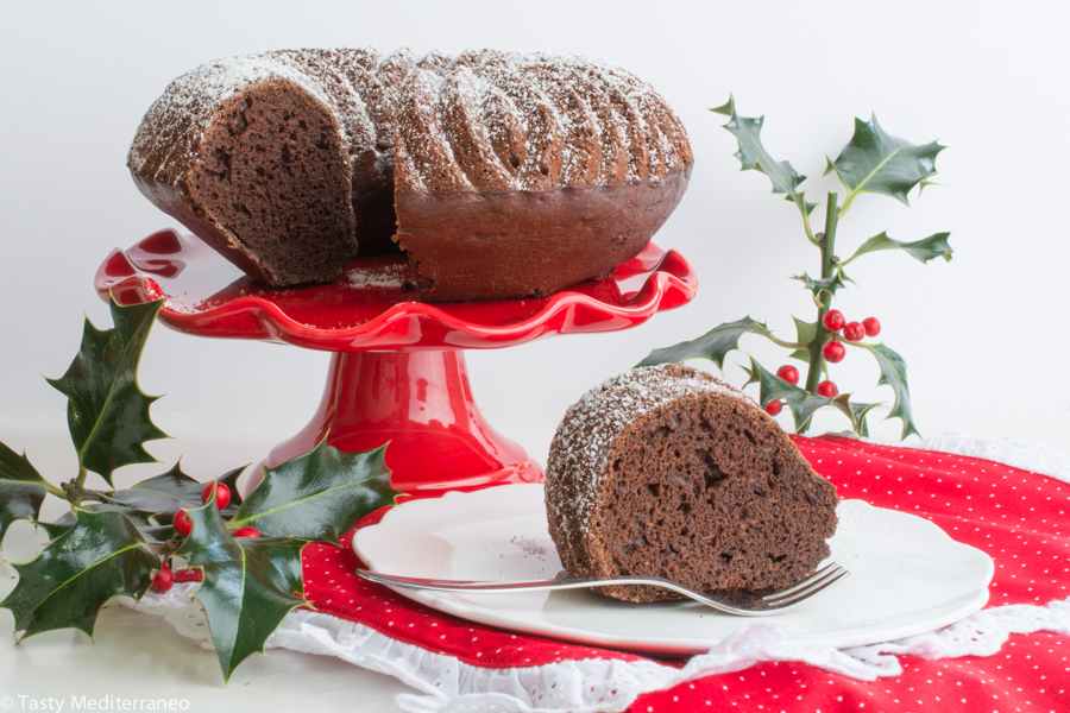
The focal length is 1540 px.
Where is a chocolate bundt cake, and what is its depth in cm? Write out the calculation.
Location: (417, 164)
Opposite edges: (132, 155), (688, 174)
Apparent size = sqrt((688 - 132)^2 + (174 - 155)^2) = 556 px
Actual size ≈ 21.8 cm
Depth = focal length * actual size / apparent size = 1540 * 21.8 / 556 = 60.4 cm
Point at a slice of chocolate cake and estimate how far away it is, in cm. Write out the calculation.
Location: (684, 488)
Opposite edges: (551, 450), (834, 531)
Apparent size = sqrt((834 - 551)^2 + (531 - 450)^2) = 294 px
Actual size ≈ 10.1 cm
Depth = focal length * actual size / apparent size = 1540 * 10.1 / 294 = 52.9 cm
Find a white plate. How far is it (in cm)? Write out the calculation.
Location: (524, 551)
Opposite edges: (353, 547), (986, 594)
Apparent size = sqrt((986 - 353)^2 + (594 - 547)^2) = 635 px
Actual size ≈ 21.8 cm
Depth = focal length * actual size / apparent size = 1540 * 21.8 / 635 = 52.9 cm
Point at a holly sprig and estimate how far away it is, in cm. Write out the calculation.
Location: (828, 327)
Opposite edges: (797, 431), (858, 120)
Apparent size = sqrt((858 - 797)^2 + (431 - 120)^2) = 317 px
Actual size ≈ 15.6 cm
Depth = focal length * actual size / apparent size = 1540 * 15.6 / 317 = 75.8 cm
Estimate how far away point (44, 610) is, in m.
0.495
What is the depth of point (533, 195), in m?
0.572
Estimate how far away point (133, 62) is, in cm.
77.1
